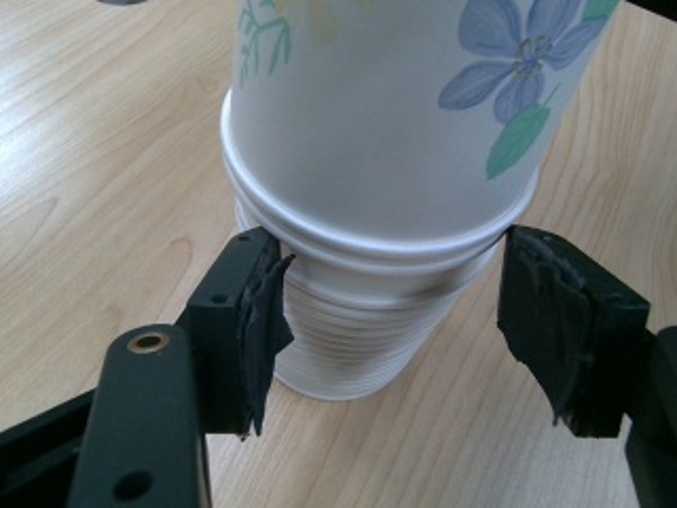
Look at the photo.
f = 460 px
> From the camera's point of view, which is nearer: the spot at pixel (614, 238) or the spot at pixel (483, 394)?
Closer: the spot at pixel (483, 394)
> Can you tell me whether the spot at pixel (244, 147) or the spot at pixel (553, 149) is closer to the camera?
The spot at pixel (244, 147) is closer.
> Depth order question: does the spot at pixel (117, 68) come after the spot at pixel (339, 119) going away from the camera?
Yes.
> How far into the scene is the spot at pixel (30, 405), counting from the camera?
The camera is 169 millimetres from the spot at pixel (30, 405).
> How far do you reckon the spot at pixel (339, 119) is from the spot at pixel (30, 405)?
About 169 millimetres.
